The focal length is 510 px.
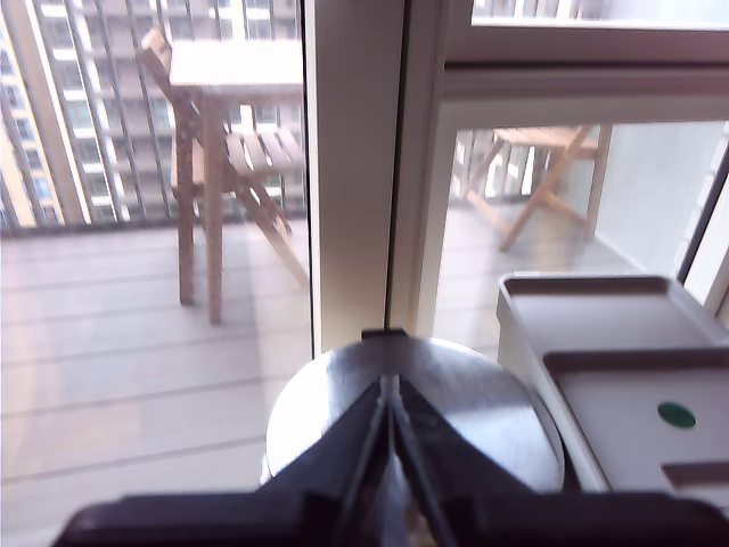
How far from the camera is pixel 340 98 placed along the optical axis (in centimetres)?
58.7

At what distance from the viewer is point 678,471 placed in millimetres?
467

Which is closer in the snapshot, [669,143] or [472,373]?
[472,373]

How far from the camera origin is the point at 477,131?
0.72 metres

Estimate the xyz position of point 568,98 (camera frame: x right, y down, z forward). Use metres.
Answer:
(0.252, -0.245, 0.682)

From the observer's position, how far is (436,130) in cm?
64.3

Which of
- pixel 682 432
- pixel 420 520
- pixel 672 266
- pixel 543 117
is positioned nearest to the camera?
pixel 420 520

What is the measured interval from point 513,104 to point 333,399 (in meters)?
0.44

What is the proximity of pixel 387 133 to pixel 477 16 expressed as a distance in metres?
0.19

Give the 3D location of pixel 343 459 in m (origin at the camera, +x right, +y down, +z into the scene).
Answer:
(-0.006, 0.030, 0.089)

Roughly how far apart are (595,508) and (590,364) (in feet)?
1.91

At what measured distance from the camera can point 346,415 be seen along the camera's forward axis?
0.11m

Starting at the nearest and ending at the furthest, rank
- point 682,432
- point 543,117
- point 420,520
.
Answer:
point 420,520, point 682,432, point 543,117

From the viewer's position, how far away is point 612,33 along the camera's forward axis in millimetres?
664

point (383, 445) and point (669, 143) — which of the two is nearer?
point (383, 445)

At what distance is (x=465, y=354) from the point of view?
61.6cm

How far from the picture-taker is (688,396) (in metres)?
0.55

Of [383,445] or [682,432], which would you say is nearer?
[383,445]

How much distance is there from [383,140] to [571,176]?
0.36 meters

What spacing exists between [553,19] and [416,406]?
69.4 centimetres

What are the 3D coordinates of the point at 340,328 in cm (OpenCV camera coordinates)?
(-5.5, 6.6, 75.6)

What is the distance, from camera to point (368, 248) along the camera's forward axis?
2.285 feet

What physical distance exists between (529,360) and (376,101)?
35.2 cm
